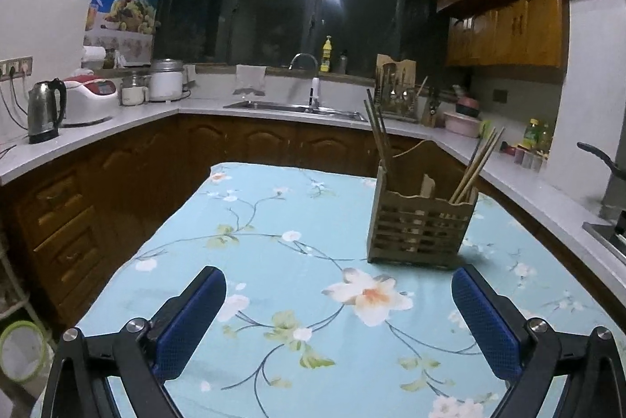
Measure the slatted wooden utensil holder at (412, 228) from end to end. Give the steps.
True span ≈ 18.9 cm
Edges: (415, 264), (433, 142)
Apparent span = √((433 - 415)² + (264 - 142)²) = 123 px
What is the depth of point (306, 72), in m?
1.794
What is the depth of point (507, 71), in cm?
123.1
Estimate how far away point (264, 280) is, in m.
0.333
